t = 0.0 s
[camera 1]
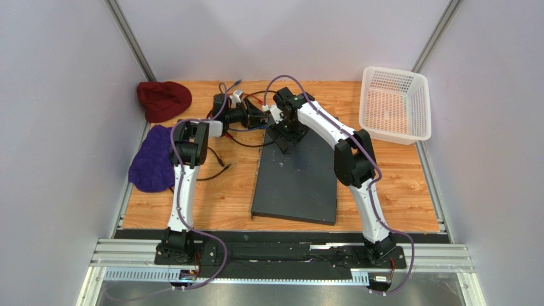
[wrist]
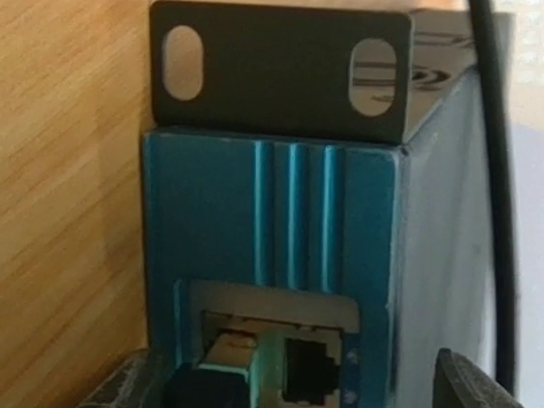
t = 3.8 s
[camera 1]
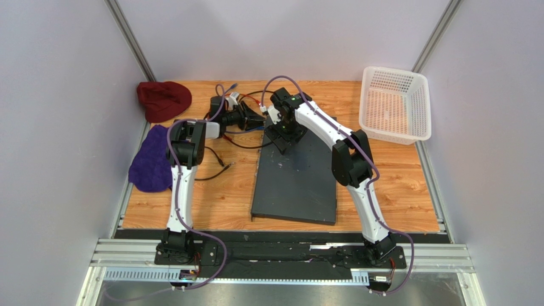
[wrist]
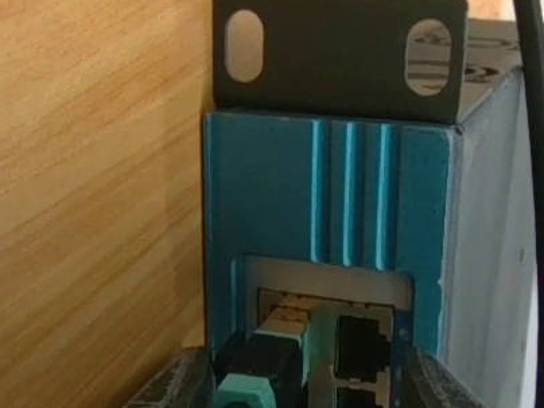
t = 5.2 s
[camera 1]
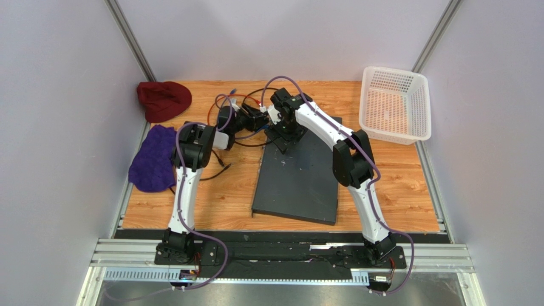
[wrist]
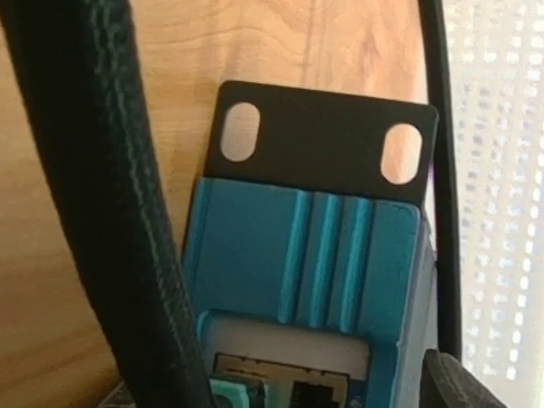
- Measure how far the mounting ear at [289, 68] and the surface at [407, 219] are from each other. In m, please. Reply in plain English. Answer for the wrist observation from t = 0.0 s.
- I get 0.030 metres.
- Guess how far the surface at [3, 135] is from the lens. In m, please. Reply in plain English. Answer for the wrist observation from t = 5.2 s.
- Looks like 0.099 metres.
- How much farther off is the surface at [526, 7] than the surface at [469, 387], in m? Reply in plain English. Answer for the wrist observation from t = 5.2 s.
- Roughly 0.423 metres farther from the camera.
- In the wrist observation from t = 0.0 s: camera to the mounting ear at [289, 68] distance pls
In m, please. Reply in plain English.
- It's roughly 0.135 metres from the lens.
